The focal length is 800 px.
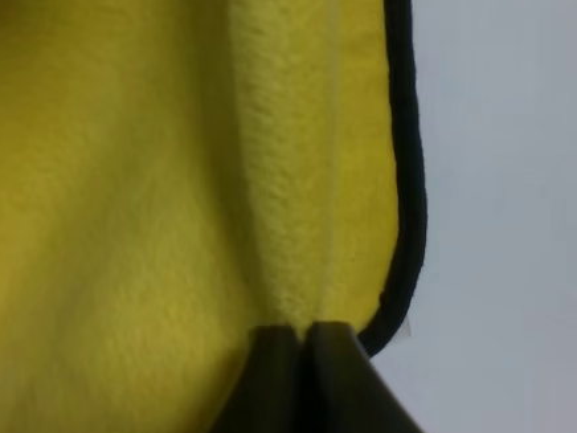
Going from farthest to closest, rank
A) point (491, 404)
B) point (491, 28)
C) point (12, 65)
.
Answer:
point (491, 404)
point (491, 28)
point (12, 65)

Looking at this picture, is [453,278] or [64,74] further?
[453,278]

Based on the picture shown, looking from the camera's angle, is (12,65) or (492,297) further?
(492,297)

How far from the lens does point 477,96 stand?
273 millimetres

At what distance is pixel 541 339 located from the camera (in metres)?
0.310

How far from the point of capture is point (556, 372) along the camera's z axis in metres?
0.317

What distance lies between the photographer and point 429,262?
0.919 ft

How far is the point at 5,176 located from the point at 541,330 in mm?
206

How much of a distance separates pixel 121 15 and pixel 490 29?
132 millimetres

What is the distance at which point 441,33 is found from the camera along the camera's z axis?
0.261m

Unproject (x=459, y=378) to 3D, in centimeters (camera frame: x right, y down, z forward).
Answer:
(6.2, 5.8, 29.8)

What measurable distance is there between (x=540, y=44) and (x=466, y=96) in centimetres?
3.4

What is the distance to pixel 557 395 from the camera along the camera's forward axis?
1.050ft

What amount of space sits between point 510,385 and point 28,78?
0.209 metres

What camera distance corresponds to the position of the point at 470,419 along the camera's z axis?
0.304m

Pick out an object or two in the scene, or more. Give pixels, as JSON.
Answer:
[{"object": "cloth", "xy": [110, 164]}]

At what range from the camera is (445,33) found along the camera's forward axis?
26.2 cm

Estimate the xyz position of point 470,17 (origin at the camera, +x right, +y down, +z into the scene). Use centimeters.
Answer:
(6.0, -6.5, 26.4)
